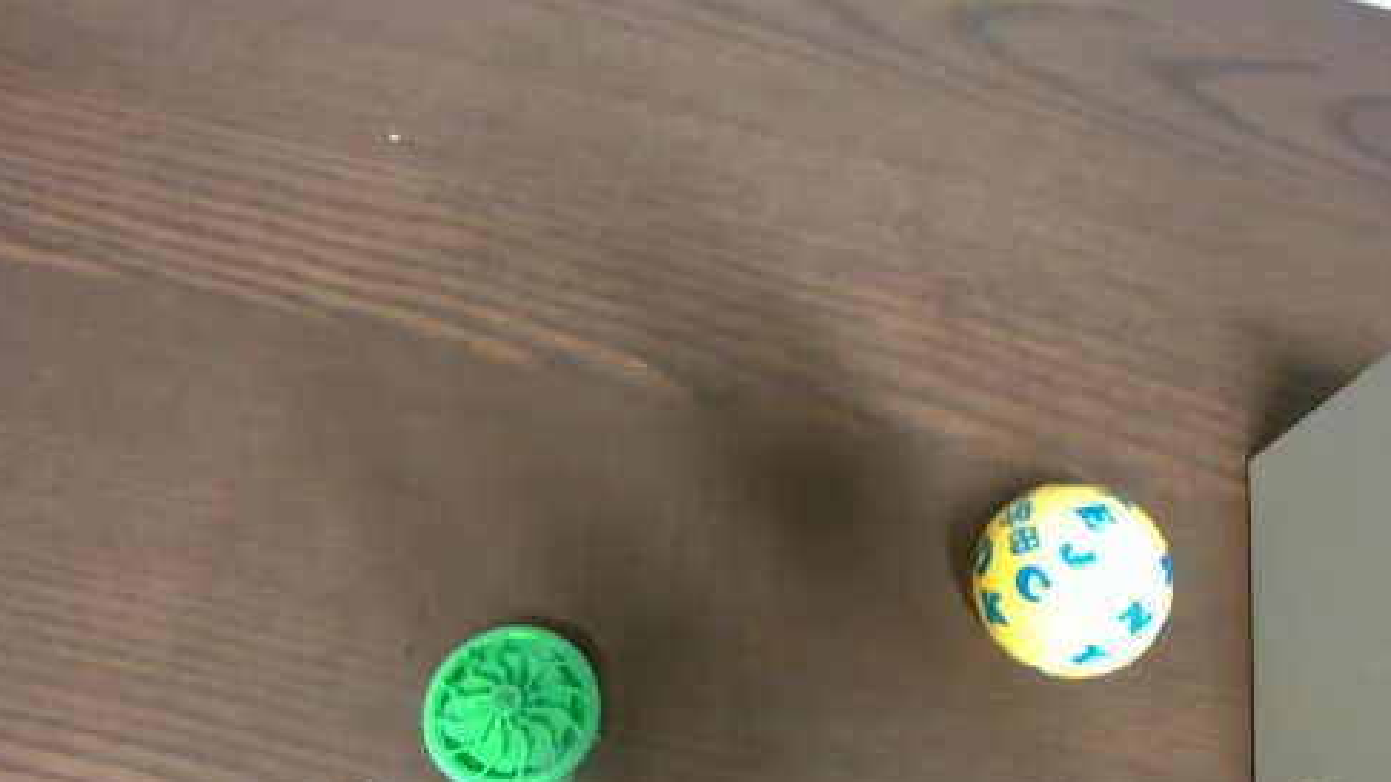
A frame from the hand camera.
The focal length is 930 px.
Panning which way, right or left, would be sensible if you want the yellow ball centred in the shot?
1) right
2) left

1

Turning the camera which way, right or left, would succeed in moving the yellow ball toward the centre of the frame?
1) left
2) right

2

